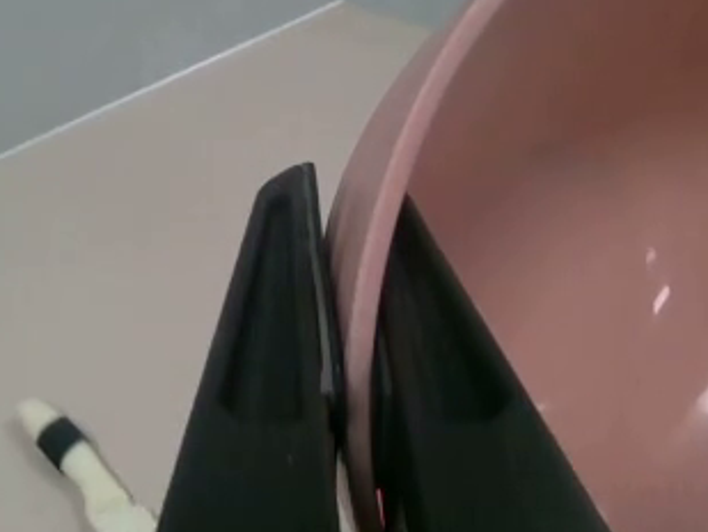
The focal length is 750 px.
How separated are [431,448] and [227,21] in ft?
2.551

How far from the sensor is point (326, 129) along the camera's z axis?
696mm

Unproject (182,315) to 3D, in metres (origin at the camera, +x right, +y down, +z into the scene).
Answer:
(-0.119, 0.033, 0.504)

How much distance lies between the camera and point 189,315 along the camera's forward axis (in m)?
0.504

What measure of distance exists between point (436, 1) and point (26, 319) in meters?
0.738

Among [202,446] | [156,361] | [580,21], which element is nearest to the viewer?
[202,446]

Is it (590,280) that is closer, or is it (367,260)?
(367,260)

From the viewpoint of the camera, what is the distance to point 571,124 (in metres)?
0.151

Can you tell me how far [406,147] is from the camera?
0.287ft

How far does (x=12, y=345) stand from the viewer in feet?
1.575

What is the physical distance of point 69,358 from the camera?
1.543ft

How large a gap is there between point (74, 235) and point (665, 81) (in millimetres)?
515

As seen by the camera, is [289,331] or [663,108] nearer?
[289,331]

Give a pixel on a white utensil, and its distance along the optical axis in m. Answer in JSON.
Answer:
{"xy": [85, 475], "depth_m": 0.390}

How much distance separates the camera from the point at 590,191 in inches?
6.26

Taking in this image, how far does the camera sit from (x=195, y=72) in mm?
775

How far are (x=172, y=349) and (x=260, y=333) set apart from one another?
0.412m

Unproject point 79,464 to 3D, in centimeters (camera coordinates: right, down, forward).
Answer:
(-14.9, 10.7, 39.4)

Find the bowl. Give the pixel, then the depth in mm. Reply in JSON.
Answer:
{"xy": [693, 223], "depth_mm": 166}
